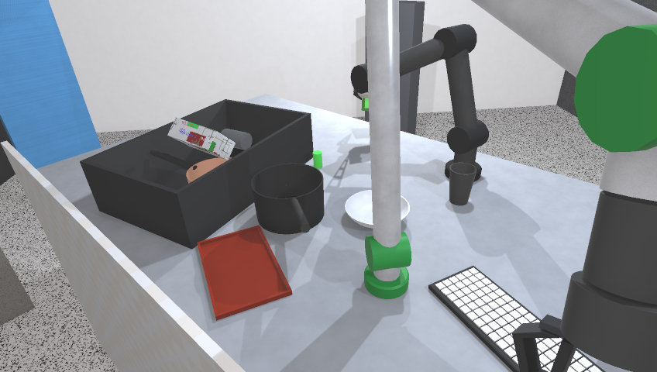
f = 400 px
Give an estimate of the distance between the pot seen at [287, 187] and the cup seen at [461, 182]. Answer in cm.
Answer: 51.0
Give the 3D distance separating the box seen at [201, 138] and the point at [416, 56]. Answer in cm.
Answer: 68.1
Which object lies further away from the lens, the pot seen at [287, 187] or the mug seen at [239, 138]?
Answer: mug
Which is closer to where the photo was taken from, the point at [416, 56] or the point at [600, 195]?
Answer: point at [600, 195]
Nearer to camera: the box seen at [201, 138], or the point at [517, 317]?
Answer: point at [517, 317]
distance camera the cup seen at [461, 182]
Answer in cm.
Answer: 111.8
